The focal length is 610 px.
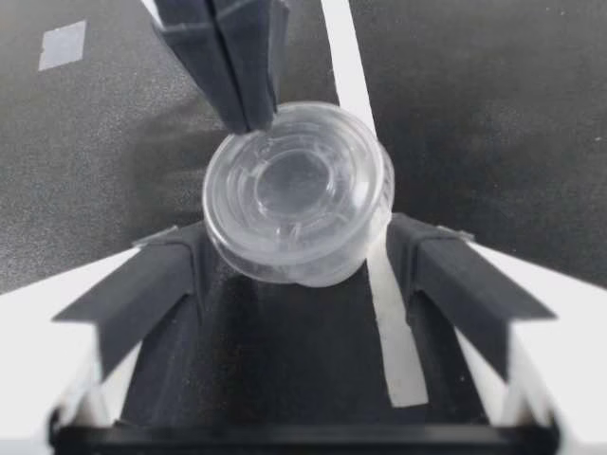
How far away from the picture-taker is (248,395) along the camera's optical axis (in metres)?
0.15

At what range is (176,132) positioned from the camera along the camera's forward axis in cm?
19.7

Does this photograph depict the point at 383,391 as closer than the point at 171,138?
Yes

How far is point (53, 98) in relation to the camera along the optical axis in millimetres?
220

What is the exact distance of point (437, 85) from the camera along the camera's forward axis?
0.591 ft

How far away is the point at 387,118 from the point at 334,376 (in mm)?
78

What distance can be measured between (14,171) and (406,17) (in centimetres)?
14.2

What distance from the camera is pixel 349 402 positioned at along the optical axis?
143 millimetres

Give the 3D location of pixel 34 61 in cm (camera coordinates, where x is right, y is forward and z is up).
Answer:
(-10.3, 23.3, 6.8)

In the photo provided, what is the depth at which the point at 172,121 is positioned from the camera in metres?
0.20

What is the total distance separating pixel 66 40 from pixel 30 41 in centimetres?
1.8

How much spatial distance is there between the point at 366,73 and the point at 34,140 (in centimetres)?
11.8

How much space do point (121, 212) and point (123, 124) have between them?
35mm

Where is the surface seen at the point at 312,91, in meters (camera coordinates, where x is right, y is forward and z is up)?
(0.004, 0.191, 0.046)

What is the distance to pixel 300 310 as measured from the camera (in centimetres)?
15.8

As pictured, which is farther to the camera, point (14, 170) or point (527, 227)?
point (14, 170)

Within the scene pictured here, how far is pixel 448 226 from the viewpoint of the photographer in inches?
6.23

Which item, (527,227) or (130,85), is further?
(130,85)

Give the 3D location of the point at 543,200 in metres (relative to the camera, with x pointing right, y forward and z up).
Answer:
(0.062, 0.155, 0.009)

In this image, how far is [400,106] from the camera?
0.590 feet

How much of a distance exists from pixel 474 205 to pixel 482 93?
0.04m
